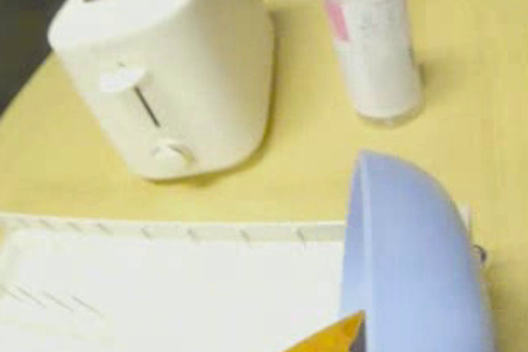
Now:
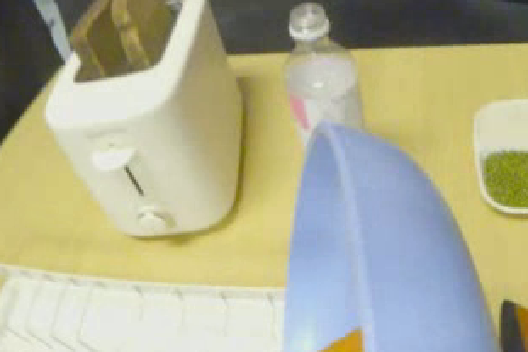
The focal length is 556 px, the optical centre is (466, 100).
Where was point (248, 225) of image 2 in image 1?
[278, 162]
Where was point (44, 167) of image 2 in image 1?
[58, 115]
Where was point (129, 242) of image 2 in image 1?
[146, 187]
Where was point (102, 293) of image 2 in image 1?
[110, 242]
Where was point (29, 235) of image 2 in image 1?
[38, 186]
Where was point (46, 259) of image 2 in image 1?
[54, 210]
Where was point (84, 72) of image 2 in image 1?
out of view
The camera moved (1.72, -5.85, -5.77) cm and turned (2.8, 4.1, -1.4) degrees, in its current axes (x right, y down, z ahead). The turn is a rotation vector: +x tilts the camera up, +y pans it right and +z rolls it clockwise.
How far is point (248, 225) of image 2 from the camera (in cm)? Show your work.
In image 1: (278, 162)
Lens distortion: too large to triangulate
Depth by eye ≈ 47.7 cm
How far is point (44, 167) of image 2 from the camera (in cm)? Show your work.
In image 1: (58, 115)
Lens distortion: too large to triangulate
Depth by eye ≈ 52.0 cm
